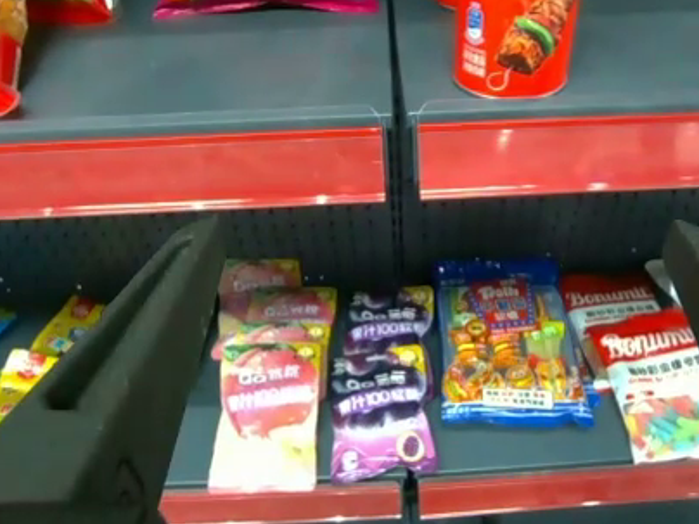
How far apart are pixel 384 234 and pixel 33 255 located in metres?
0.48

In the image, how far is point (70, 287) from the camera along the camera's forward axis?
84.6 centimetres

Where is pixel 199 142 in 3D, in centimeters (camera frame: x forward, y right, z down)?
(30.3, -7.6, -6.2)

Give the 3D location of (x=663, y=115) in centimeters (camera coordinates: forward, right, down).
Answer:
(27.8, 16.1, -7.6)

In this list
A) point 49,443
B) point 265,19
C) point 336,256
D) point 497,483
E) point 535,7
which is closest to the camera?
point 49,443

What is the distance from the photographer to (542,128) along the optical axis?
0.28m

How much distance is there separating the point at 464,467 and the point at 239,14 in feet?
1.53

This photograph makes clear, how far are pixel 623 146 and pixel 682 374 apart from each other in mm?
420

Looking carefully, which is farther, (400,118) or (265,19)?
(265,19)

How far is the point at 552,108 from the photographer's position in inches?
11.21

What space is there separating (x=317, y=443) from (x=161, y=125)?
1.351 ft

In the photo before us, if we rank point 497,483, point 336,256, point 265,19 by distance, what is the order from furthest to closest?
point 336,256 → point 497,483 → point 265,19

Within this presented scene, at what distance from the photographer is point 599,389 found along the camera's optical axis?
24.32 inches

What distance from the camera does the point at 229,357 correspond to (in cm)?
67.5

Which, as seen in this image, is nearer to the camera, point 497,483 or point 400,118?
point 400,118

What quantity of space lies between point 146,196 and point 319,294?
447 mm

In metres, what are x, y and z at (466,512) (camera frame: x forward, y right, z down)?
(0.596, 0.125, 0.266)

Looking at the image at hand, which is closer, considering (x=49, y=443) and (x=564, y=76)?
(x=49, y=443)

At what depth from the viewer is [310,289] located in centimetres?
74.9

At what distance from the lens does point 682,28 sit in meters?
0.36

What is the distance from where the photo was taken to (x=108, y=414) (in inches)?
3.22

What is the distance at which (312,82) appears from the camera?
33.6 cm

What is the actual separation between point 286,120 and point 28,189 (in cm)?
14.8
